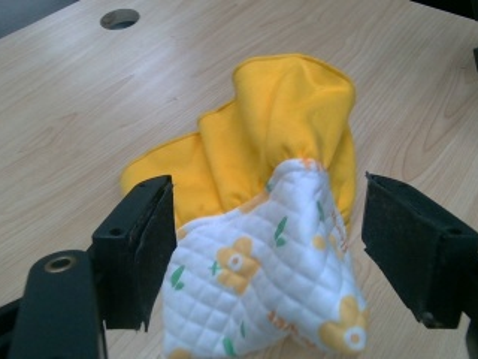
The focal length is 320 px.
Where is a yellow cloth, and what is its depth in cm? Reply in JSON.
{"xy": [281, 123], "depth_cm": 16.8}
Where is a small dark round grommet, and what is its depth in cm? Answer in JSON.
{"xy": [120, 18], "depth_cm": 40.4}
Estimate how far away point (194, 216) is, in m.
0.20
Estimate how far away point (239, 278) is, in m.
0.17
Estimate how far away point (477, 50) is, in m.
0.25
